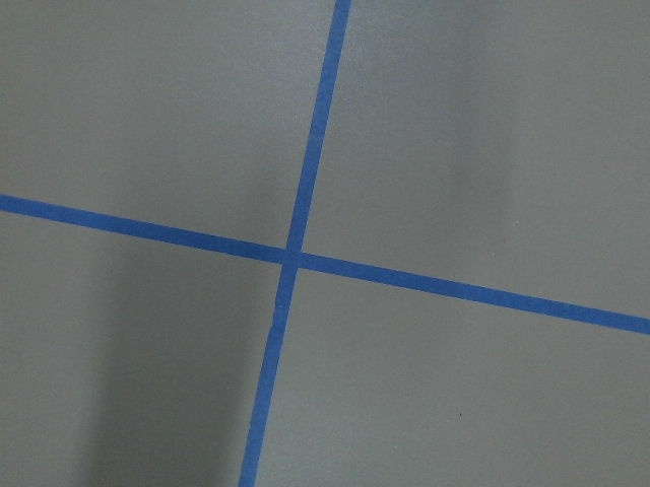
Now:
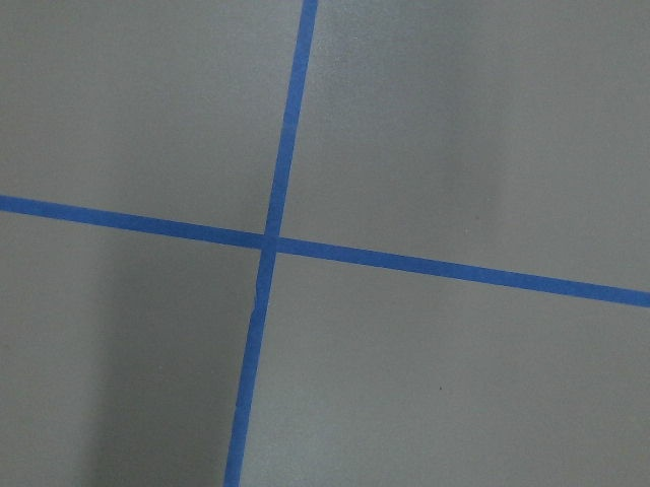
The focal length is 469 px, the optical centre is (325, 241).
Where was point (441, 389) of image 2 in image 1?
[459, 412]
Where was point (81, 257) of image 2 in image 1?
[97, 265]
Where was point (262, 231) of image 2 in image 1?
[284, 246]
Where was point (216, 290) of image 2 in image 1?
[235, 304]
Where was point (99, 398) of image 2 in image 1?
[111, 410]
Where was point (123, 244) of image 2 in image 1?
[141, 253]
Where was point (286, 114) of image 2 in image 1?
[313, 126]
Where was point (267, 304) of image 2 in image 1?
[286, 321]
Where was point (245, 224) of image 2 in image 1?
[266, 238]
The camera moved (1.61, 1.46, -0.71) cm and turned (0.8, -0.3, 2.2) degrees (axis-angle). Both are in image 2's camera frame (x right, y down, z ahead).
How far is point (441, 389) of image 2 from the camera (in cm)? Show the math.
In image 1: (459, 412)
Lens distortion: small
Without the rotation = (459, 412) rotated by (-0.8, 0.3, -2.2) degrees = (469, 414)
Parallax in x = 469 - 441 = 28 px
Pixels from centre = 469 - 325 = 144 px
Depth = (focal length * move right - pixels from centre * move ahead) / parallax = (469 * 1.61 - 144 * (-0.71)) / 28 = (755.09 - (-102.24)) / 28 = 857.33 / 28 = 30.6 cm
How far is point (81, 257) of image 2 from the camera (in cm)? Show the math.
In image 1: (97, 265)
Lens distortion: small
Without the rotation = (97, 265) rotated by (-0.8, 0.3, -2.2) degrees = (101, 280)
Parallax in y = 280 - 257 = 23 px
Pixels from centre = 280 - 241 = 39 px
Depth = (focal length * move down - pixels from centre * move ahead) / parallax = (469 * 1.46 - 39 * (-0.71)) / 23 = (684.74 - (-27.69)) / 23 = 712.43 / 23 = 31.0 cm
